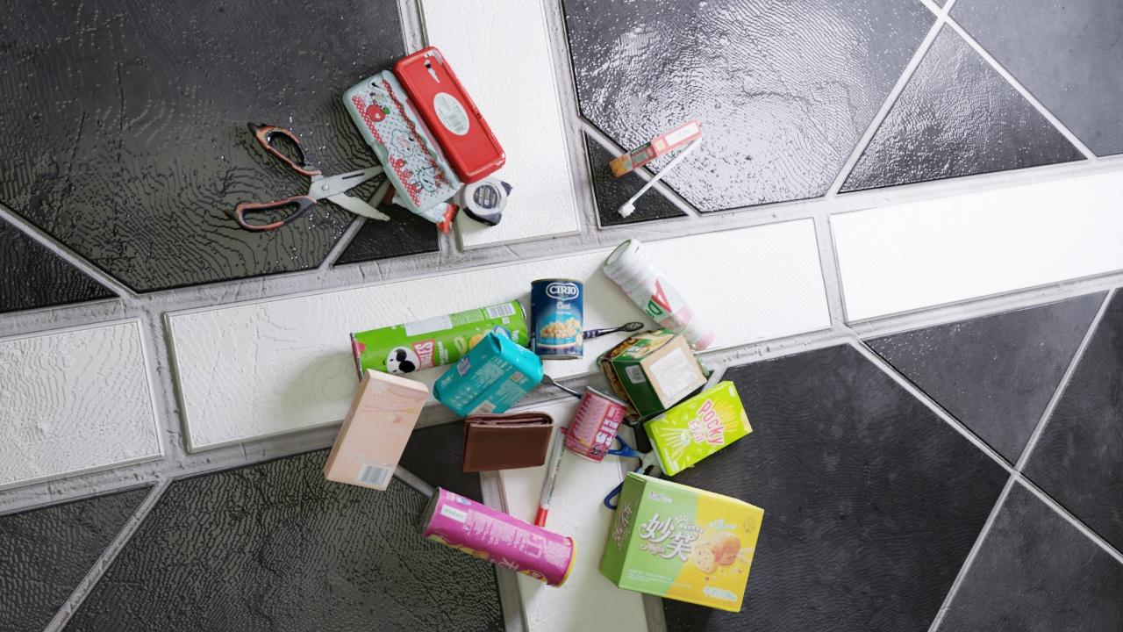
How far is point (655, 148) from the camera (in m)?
1.130
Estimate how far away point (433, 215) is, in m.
1.105
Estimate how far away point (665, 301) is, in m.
1.157
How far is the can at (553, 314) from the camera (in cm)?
113.5
